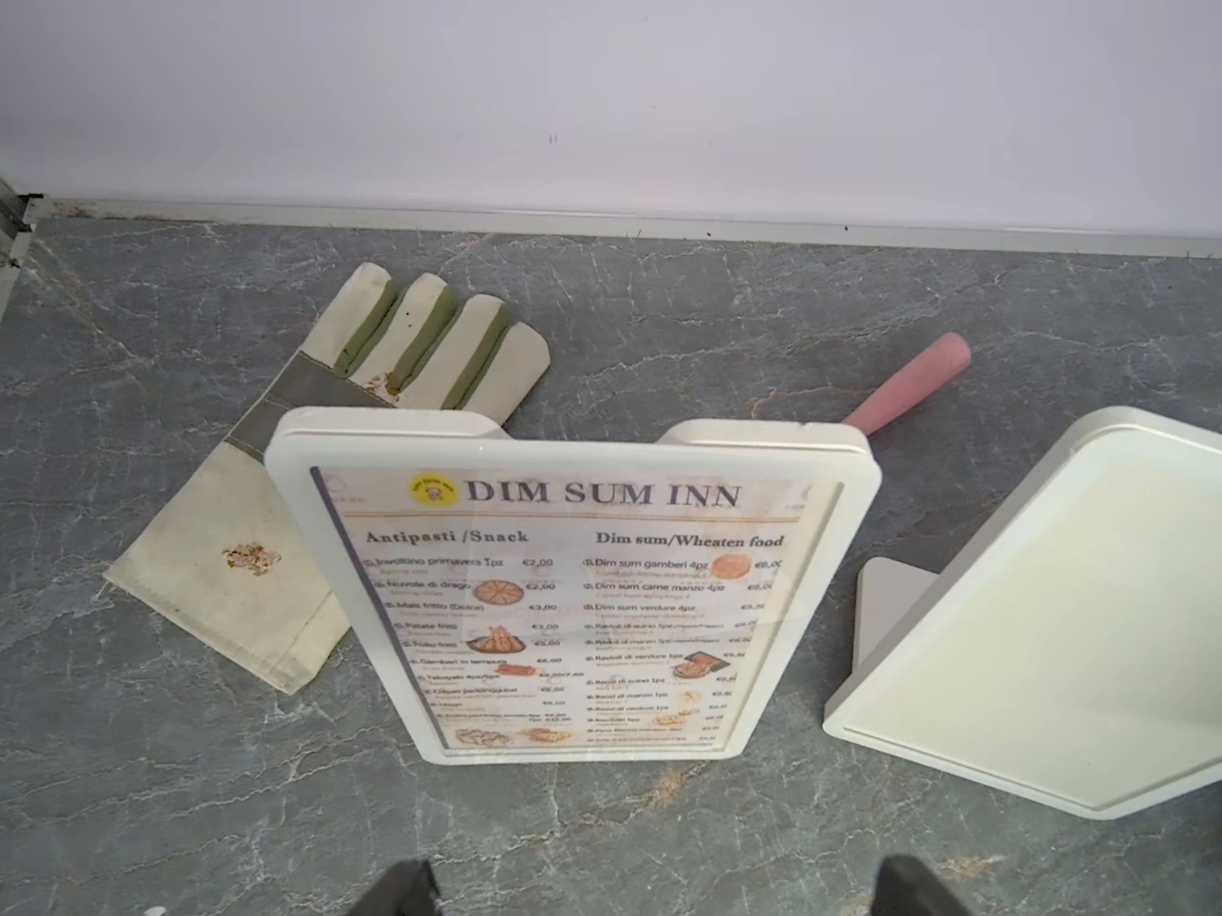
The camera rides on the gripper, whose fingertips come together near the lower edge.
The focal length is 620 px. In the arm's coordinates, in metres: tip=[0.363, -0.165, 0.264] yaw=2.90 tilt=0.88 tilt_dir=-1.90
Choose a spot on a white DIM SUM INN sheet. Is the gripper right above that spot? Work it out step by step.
White DIM SUM INN sheet: pixel (575, 612)
Going straight down, the gripper lands at: (590, 849)
Offset right in the picture ≈ -0.013 m
Offset up in the picture ≈ 0.076 m
Picture right, in the arm's axes = (cos(yaw), sin(yaw)) = (cos(2.90), sin(2.90)) = (-0.971, 0.239)
Picture up, in the arm's axes = (-sin(yaw), cos(yaw)) = (-0.239, -0.971)
Move = offset right · picture right + offset up · picture up = -0.013 · (-0.971, 0.239) + 0.076 · (-0.239, -0.971) = (-0.006, -0.077) m
Goal = tip + move = (0.363, -0.165) + (-0.006, -0.077) = (0.357, -0.242) m
Length of the move = √((-0.006)² + (-0.077)²) = 0.077 m
Lined up (within 0.02 m)? 0.077 ≥ 0.02, so no
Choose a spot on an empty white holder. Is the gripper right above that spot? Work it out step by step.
Empty white holder: pixel (1092, 612)
Going straight down, the gripper lands at: (590, 849)
Offset right in the picture ≈ 0.178 m
Offset up in the picture ≈ 0.077 m
Picture right, in the arm's axes = (cos(yaw), sin(yaw)) = (cos(2.90), sin(2.90)) = (-0.971, 0.239)
Picture up, in the arm's axes = (-sin(yaw), cos(yaw)) = (-0.239, -0.971)
Move = offset right · picture right + offset up · picture up = 0.178 · (-0.971, 0.239) + 0.077 · (-0.239, -0.971) = (-0.191, -0.032) m
Goal = tip + move = (0.363, -0.165) + (-0.191, -0.032) = (0.172, -0.197) m
Length of the move = √((-0.191)² + (-0.032)²) = 0.194 m
Lined up (within 0.02 m)? 0.194 ≥ 0.02, so no
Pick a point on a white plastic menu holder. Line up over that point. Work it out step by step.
White plastic menu holder: pixel (575, 452)
Going straight down, the gripper lands at: (590, 849)
Offset right in the picture ≈ -0.013 m
Offset up in the picture ≈ 0.096 m
Picture right, in the arm's axes = (cos(yaw), sin(yaw)) = (cos(2.90), sin(2.90)) = (-0.971, 0.239)
Picture up, in the arm's axes = (-sin(yaw), cos(yaw)) = (-0.239, -0.971)
Move = offset right · picture right + offset up · picture up = -0.013 · (-0.971, 0.239) + 0.096 · (-0.239, -0.971) = (-0.010, -0.096) m
Goal = tip + move = (0.363, -0.165) + (-0.010, -0.096) = (0.353, -0.261) m
Length of the move = √((-0.010)² + (-0.096)²) = 0.097 m
Already lined up (within 0.02 m)? 0.097 ≥ 0.02, so no
